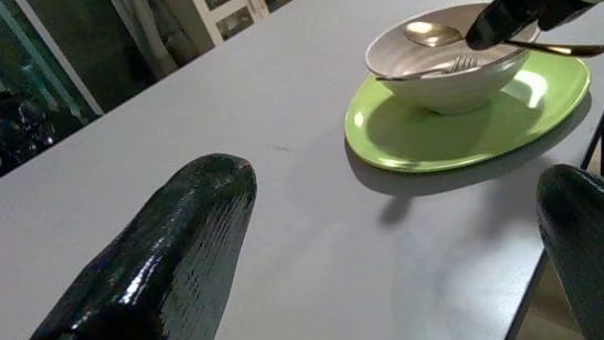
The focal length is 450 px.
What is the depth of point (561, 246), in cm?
9.0
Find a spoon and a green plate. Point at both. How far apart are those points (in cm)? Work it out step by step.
Spoon: at (427, 34), depth ~ 44.8 cm
Green plate: at (395, 136), depth ~ 39.8 cm
Gap across the image ~ 10.8 cm
Depth gap = 44.8 - 39.8 = 5.0 cm
Total distance = sqrt(gap across the image**2 + depth gap**2) = sqrt(10.8**2 + 5.0**2) = 11.9 cm
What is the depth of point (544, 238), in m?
0.10
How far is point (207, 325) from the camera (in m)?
0.08
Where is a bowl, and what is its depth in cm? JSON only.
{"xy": [462, 92], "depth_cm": 36.4}
